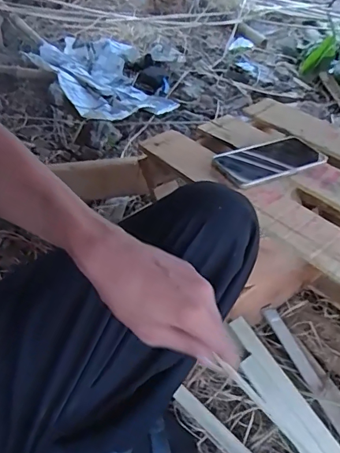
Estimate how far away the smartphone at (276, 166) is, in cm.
64.0
